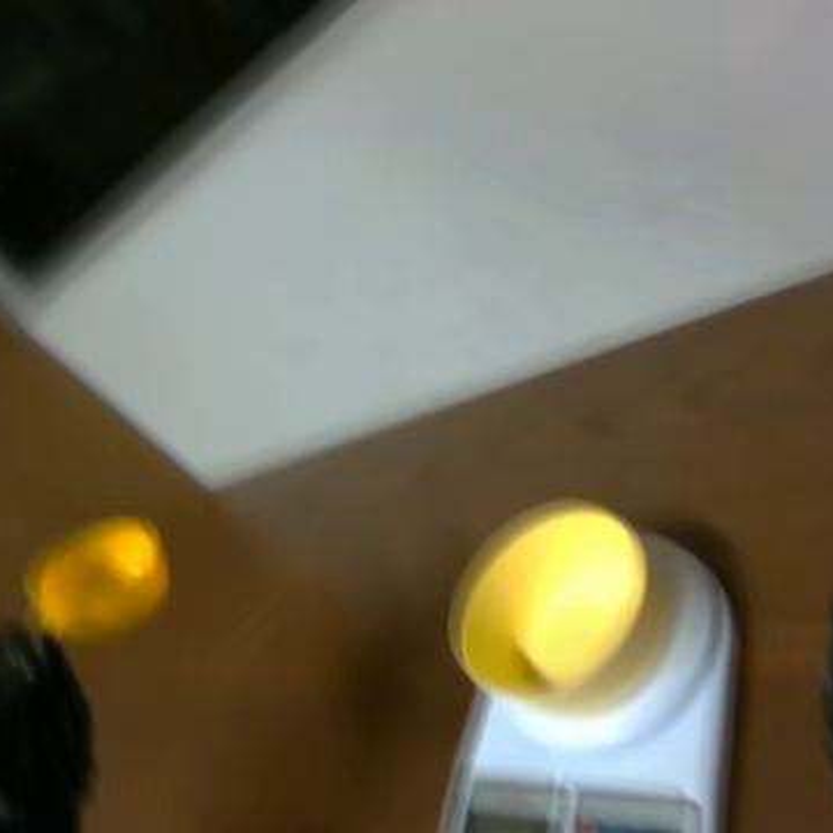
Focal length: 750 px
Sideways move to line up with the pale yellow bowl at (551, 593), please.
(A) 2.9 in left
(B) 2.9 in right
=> B
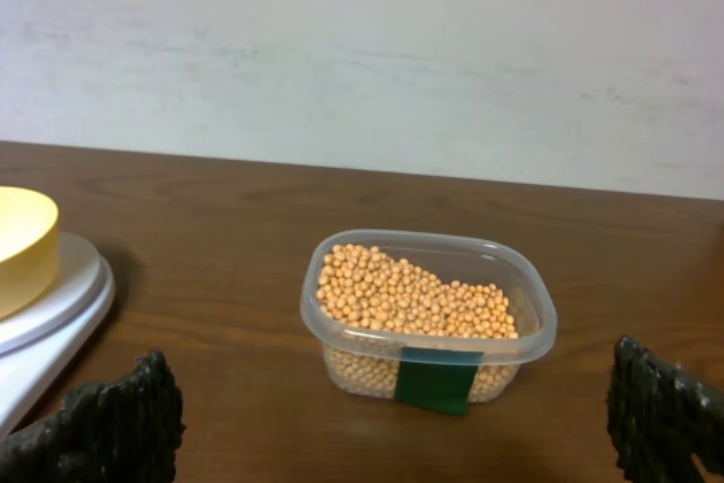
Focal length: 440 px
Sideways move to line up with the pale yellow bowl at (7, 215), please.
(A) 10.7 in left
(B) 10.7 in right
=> A
